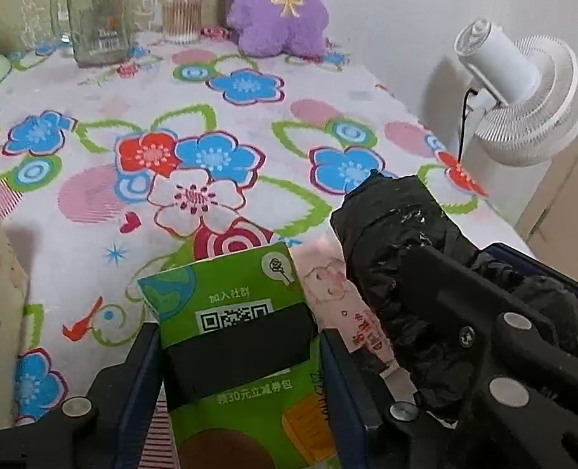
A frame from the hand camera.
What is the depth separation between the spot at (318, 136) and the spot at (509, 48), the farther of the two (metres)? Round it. In this image, the spot at (509, 48) is behind the spot at (318, 136) by roughly 0.20 m.
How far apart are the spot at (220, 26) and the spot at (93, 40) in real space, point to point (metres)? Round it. The spot at (220, 26) and the spot at (93, 40) are 0.24 m apart.
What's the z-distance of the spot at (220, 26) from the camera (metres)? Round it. The estimated depth of the spot at (220, 26) from the camera is 0.56 m.
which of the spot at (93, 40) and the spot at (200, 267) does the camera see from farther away Measured from the camera, the farther of the spot at (93, 40) and the spot at (200, 267) is the spot at (93, 40).
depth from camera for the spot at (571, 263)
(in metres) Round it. The distance from the camera to the spot at (571, 263) is 1.02 m.
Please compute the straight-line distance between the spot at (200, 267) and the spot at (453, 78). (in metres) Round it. Going straight from the spot at (200, 267) to the spot at (453, 78) covers 0.85 m.
